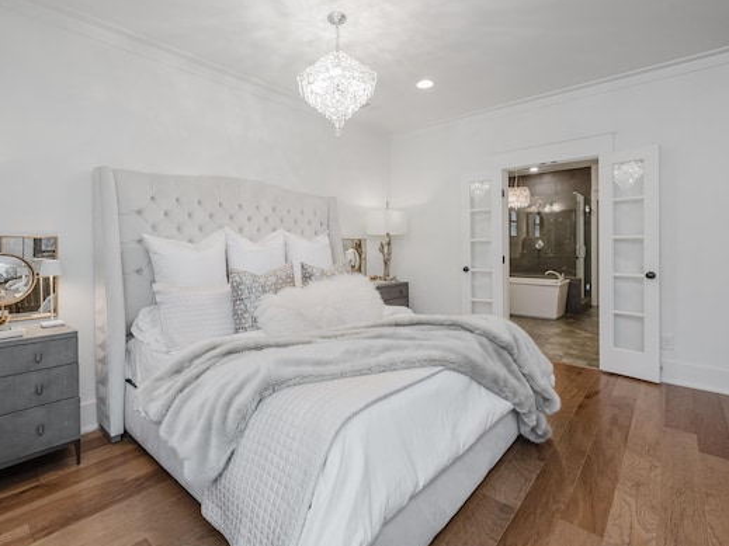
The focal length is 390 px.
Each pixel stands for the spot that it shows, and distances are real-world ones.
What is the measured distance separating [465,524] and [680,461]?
1.39 meters

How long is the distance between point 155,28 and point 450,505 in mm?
3294

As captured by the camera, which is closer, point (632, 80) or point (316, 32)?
point (316, 32)

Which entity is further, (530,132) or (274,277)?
(530,132)

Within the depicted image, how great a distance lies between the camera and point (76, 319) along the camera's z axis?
2529mm

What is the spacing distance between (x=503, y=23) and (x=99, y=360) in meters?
3.47

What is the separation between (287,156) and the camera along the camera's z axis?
384cm

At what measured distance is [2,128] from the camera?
224 centimetres

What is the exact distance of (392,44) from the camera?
2830 millimetres

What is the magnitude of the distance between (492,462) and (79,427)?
222 cm

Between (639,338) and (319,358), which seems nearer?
(319,358)

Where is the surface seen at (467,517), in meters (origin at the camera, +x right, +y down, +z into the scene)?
(0.45, 1.07, 1.74)

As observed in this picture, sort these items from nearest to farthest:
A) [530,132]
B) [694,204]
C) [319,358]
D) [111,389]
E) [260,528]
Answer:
[260,528] < [319,358] < [111,389] < [694,204] < [530,132]

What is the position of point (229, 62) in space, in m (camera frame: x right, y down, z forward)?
(-1.07, -1.67, 3.11)

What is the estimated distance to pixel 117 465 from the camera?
7.14ft

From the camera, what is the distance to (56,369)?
2076 millimetres

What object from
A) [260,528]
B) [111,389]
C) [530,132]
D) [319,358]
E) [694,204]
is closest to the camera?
[260,528]

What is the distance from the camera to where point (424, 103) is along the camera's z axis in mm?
4011

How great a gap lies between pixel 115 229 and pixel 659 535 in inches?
126

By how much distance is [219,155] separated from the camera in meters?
3.27

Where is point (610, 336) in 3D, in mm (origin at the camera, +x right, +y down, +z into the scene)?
(2244, 578, 3646)

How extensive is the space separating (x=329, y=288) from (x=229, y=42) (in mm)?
1920

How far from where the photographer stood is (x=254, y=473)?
4.46ft
